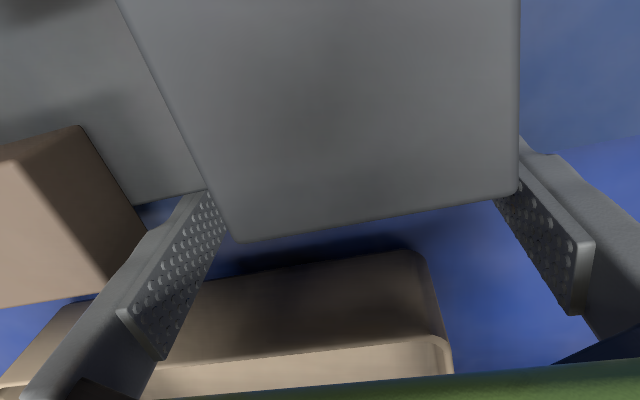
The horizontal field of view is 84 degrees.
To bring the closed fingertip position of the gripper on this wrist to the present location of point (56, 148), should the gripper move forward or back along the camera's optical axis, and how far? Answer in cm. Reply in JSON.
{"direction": "back", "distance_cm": 3.7}

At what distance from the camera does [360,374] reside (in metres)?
0.21

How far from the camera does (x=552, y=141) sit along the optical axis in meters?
0.13

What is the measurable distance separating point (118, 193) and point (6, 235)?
0.109 feet

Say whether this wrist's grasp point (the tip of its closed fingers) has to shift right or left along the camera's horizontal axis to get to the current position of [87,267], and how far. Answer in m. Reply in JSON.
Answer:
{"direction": "left", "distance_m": 0.082}

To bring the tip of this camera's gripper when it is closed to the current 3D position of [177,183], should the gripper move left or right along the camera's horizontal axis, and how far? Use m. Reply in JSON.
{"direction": "left", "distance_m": 0.060}

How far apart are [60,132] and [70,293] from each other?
5.4 centimetres

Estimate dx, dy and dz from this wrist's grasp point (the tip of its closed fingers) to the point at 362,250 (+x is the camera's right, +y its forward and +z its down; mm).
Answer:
(12, 21, 33)

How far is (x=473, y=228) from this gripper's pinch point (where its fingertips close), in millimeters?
63

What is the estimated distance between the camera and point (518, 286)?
17.2 cm

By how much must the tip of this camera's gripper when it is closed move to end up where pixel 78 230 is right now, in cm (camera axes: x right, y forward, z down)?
(-8.3, -3.5, 1.8)

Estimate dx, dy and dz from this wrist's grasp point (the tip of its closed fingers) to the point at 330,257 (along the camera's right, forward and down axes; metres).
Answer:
(-0.003, 0.024, 0.036)

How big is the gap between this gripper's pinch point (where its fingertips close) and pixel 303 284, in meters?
0.05

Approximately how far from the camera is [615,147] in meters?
0.13

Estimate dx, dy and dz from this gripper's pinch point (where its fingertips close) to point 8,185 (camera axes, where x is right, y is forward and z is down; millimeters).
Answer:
(-94, -47, 5)

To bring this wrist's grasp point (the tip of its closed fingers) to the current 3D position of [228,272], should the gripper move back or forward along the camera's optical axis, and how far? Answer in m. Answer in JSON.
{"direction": "forward", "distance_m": 0.034}

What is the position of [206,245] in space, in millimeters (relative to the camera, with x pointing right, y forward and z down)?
(-43, 135, 17)

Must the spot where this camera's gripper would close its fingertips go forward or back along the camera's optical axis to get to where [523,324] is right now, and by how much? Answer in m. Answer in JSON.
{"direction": "forward", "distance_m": 0.039}

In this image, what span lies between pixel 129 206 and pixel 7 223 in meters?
0.04

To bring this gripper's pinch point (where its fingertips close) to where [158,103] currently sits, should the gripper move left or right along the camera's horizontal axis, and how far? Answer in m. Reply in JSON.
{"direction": "left", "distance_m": 0.060}
